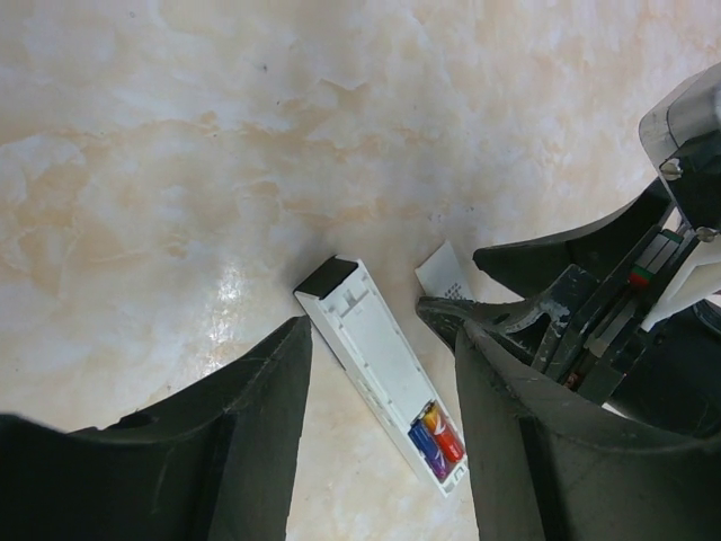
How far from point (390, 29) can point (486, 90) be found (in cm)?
7.6

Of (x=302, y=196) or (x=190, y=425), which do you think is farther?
(x=302, y=196)

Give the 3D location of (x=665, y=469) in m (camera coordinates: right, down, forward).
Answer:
(0.027, 0.018, 0.042)

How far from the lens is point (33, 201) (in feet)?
0.536

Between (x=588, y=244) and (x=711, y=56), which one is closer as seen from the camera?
(x=588, y=244)

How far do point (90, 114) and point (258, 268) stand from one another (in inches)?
3.31

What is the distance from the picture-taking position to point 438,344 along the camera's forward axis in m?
0.286

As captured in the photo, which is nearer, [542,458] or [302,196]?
[542,458]

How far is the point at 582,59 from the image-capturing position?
34.3 cm

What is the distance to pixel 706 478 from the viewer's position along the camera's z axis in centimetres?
3.7

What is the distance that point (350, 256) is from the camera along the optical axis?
24.1 centimetres

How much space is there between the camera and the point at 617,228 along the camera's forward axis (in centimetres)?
20.4

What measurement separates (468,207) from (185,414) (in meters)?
0.237

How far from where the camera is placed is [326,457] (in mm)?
246

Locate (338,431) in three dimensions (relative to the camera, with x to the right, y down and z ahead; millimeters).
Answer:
(-11, 82, 249)

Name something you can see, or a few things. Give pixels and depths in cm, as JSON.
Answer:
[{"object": "white remote control", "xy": [372, 351], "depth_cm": 22.6}]

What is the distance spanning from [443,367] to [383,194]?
11.2 cm

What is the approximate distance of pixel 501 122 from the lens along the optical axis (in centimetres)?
29.8
